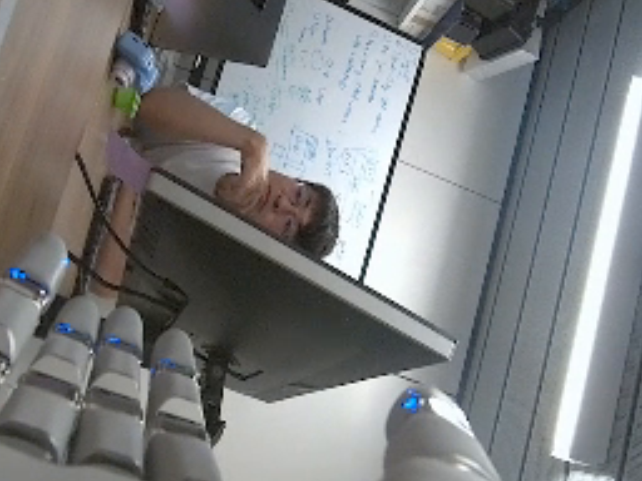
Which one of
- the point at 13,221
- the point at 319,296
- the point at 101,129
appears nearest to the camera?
the point at 13,221

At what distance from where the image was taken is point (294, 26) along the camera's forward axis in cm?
219.6

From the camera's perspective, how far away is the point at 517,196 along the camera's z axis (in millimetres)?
2626

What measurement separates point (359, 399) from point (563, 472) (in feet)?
2.58

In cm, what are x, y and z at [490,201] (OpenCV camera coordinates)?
(70.3, -13.3, 263.8)

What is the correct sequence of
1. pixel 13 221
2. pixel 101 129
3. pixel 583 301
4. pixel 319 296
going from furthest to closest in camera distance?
pixel 583 301 → pixel 101 129 → pixel 319 296 → pixel 13 221

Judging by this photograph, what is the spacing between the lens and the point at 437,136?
257.0 centimetres

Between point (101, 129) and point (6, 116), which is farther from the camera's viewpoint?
point (101, 129)

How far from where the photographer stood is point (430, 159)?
254.2 centimetres

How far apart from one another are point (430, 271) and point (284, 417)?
84.2 cm

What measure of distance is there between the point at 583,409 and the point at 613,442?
122 mm

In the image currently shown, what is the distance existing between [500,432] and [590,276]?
25.27 inches

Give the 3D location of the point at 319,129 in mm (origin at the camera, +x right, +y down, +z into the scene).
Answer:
(-24, -373, 2194)

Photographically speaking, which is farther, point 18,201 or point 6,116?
point 18,201

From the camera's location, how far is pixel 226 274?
619 millimetres

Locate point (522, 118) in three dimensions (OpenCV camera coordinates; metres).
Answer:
(0.851, -0.466, 2.759)

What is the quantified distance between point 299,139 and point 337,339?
1564 mm

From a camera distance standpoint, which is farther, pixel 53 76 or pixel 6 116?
pixel 53 76

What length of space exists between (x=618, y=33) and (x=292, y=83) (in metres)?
1.26

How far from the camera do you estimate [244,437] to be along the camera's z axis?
7.190 feet

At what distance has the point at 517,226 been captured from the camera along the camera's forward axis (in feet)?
8.37

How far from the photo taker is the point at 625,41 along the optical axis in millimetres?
2425

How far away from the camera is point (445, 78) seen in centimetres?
261.5
